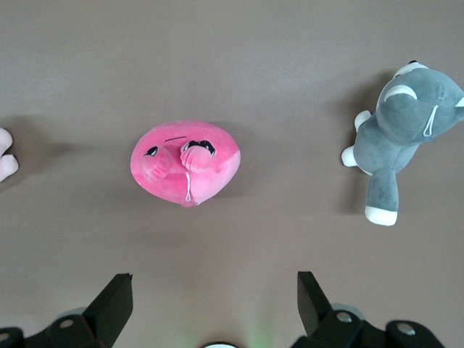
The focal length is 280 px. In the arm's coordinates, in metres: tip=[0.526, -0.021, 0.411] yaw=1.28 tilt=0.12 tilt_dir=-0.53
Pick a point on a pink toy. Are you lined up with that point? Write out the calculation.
Pink toy: pixel (184, 159)
Going straight down, the gripper lands at: (230, 167)
Offset right in the image ≈ -0.061 m
Offset up in the image ≈ 0.029 m
Image right, in the arm's axes = (cos(yaw), sin(yaw)) = (cos(1.28), sin(1.28)) = (0.287, 0.958)
Image up, in the arm's axes = (-sin(yaw), cos(yaw)) = (-0.958, 0.287)
Move = offset right × image right + offset up × image up = -0.061 × (0.287, 0.958) + 0.029 × (-0.958, 0.287) = (-0.045, -0.050) m
New position = tip + move = (0.526, -0.021) + (-0.045, -0.050) = (0.481, -0.071) m
Length of the move = √((-0.045)² + (-0.050)²) = 0.067 m
Lined up (within 0.02 m)? 0.067 ≥ 0.02, so no
